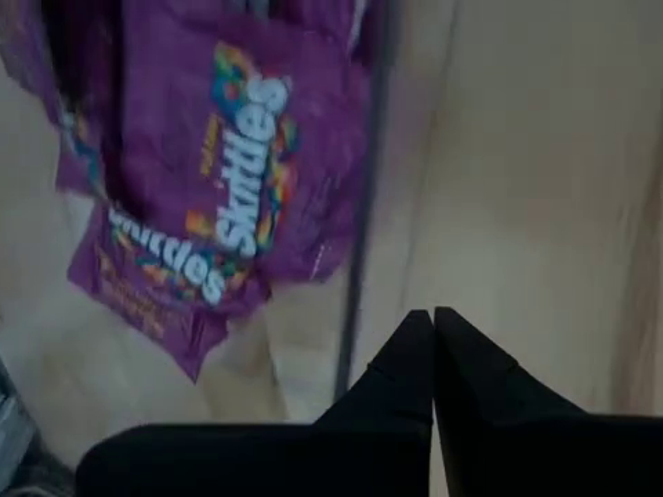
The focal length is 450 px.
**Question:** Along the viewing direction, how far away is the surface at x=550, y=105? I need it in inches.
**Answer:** 4.5 in

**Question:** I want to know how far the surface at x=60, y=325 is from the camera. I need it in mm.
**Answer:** 248 mm

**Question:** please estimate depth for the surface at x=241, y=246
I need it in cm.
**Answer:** 13.9 cm

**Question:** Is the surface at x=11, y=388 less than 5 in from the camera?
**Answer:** No

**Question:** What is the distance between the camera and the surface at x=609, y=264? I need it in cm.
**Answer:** 12.2 cm

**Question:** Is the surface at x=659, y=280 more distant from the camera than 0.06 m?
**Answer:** Yes

